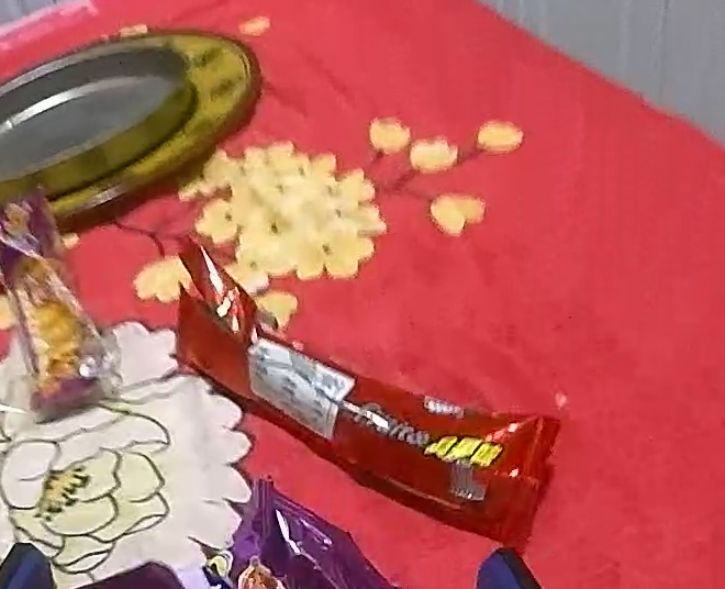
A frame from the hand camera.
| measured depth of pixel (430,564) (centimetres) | 13.9 |
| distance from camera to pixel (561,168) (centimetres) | 23.3 |
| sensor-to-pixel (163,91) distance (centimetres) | 31.3 |
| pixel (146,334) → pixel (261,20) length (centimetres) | 24.2 |
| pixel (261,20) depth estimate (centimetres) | 36.8 |
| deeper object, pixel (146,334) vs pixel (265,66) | pixel (265,66) |
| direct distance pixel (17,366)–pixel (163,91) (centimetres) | 17.4 |
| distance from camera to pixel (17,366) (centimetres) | 19.0 |
